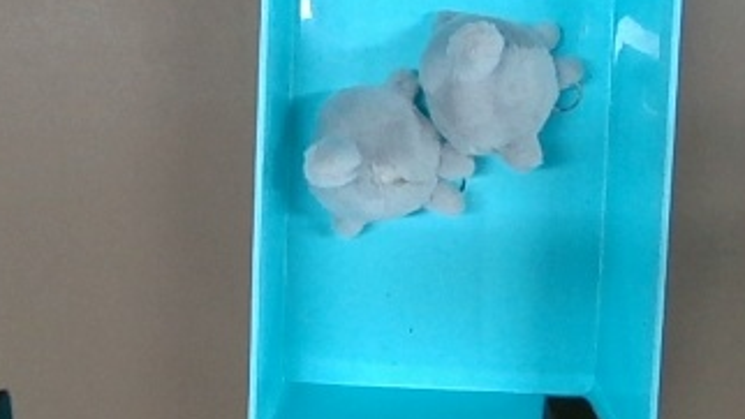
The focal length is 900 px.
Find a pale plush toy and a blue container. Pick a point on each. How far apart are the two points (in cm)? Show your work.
Pale plush toy: at (380, 163), depth ≈ 55.3 cm
Blue container: at (415, 341), depth ≈ 63.2 cm
Offset in the image plane ≈ 13.3 cm
Depth offset = 63.2 − 55.3 = 7.9 cm
Distance = √(offset in the image plane² + depth offset²) = √(13.3² + 7.9²) = 15.5 cm
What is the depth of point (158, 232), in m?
0.634
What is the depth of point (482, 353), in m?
0.631
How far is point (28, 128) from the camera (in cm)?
63.2
